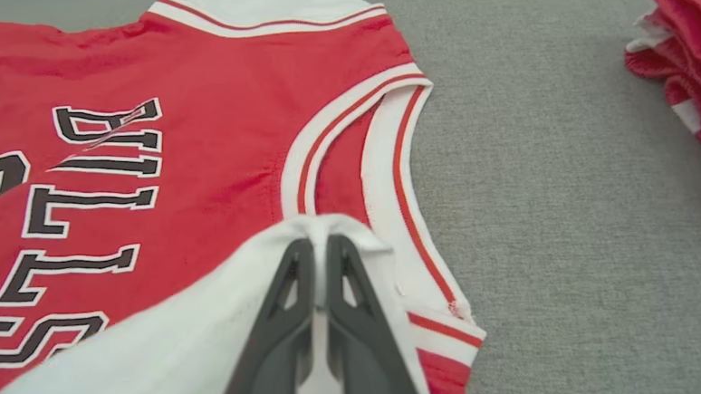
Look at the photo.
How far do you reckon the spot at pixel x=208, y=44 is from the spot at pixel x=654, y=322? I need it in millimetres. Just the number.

271

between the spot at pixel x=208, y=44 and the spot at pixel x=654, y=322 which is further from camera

spot at pixel x=208, y=44

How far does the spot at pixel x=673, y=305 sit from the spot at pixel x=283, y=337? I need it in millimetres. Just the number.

179

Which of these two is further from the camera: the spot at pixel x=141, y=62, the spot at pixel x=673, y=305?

spot at pixel x=141, y=62

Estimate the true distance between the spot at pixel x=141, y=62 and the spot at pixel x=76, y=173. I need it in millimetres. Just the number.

95

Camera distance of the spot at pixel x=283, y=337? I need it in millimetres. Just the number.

73

